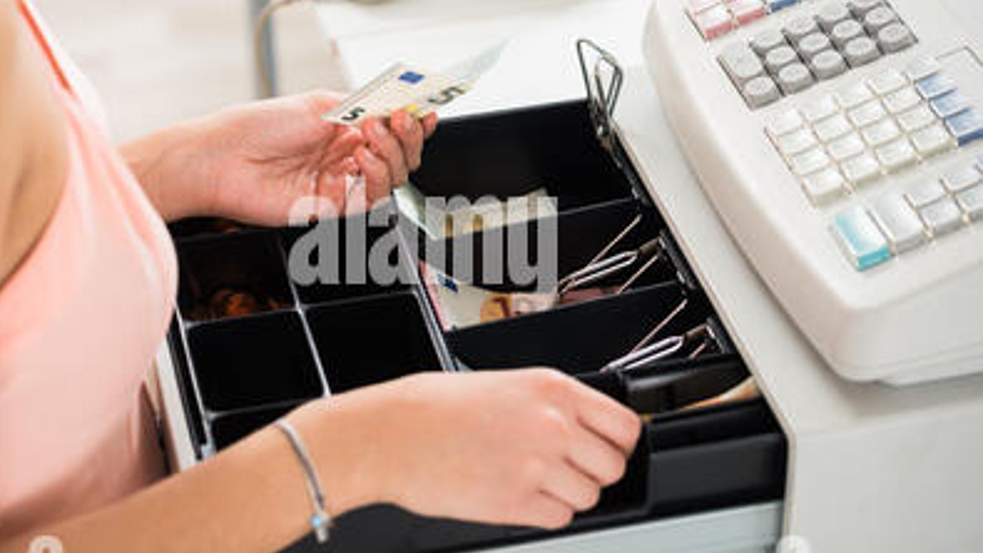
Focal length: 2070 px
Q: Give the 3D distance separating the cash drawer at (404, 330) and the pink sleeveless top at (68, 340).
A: 1.0 ft
